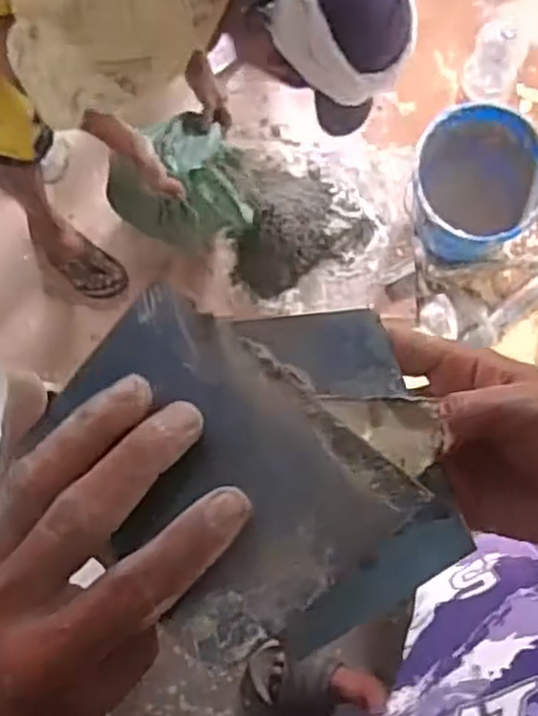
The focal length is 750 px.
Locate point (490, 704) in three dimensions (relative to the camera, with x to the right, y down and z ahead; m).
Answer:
(0.169, 0.266, 0.537)

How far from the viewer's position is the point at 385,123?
169.2 centimetres

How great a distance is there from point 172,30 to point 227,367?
737mm

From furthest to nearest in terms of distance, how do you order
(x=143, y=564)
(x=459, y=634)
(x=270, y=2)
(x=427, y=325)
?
(x=427, y=325), (x=270, y=2), (x=459, y=634), (x=143, y=564)

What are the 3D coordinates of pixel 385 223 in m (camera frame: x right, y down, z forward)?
(0.254, -0.286, 1.640)

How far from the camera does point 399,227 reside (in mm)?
1636

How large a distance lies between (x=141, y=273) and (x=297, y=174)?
39.7 cm

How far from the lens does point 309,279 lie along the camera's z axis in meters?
1.632

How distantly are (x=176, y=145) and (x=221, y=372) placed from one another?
3.812 feet

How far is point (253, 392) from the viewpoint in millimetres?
296

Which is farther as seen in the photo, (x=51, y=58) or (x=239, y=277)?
(x=239, y=277)

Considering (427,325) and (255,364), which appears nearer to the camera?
(255,364)

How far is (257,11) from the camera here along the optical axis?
0.925 m

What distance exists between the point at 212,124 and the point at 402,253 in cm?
46.5

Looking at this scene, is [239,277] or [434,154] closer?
[434,154]

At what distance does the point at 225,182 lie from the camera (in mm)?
1352

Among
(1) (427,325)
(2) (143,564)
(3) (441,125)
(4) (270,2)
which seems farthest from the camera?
(1) (427,325)

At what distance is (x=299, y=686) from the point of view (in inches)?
46.58

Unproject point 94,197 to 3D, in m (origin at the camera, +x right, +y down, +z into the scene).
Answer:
(-0.367, -0.337, 1.720)

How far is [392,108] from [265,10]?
2.761 ft

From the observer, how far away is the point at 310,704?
1.171 metres

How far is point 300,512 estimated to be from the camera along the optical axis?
27.1 cm
